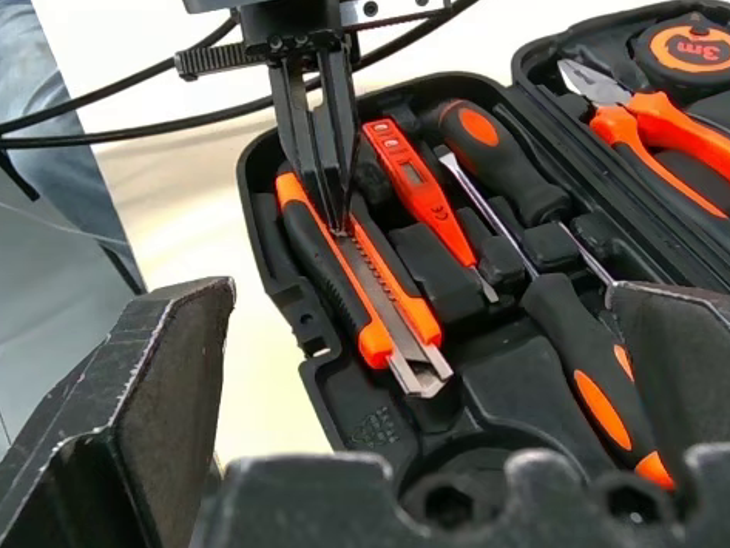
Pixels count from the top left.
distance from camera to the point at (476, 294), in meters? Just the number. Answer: 0.23
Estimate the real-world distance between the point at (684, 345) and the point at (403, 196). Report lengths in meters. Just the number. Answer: 0.20
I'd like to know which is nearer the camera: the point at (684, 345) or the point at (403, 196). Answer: point at (684, 345)
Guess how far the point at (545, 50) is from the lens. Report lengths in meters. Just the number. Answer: 0.33
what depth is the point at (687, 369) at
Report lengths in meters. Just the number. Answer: 0.08
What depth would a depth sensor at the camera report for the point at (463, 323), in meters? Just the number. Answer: 0.23
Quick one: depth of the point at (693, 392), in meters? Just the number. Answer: 0.08
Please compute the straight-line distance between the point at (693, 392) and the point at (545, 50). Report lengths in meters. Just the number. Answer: 0.29
